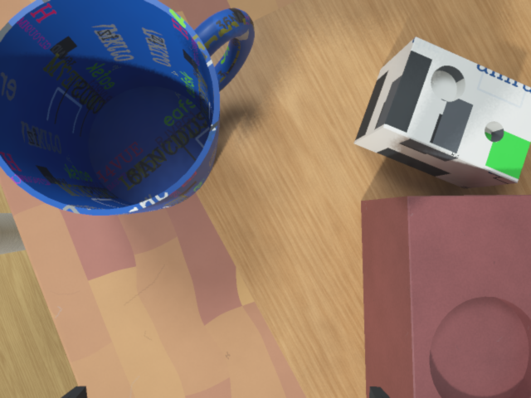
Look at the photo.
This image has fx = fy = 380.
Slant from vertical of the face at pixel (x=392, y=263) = 0°
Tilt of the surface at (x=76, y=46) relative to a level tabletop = 88°
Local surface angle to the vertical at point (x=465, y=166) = 1°
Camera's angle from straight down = 7°
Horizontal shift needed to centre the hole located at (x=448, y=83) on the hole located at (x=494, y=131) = 3 cm
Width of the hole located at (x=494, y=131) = 1 cm
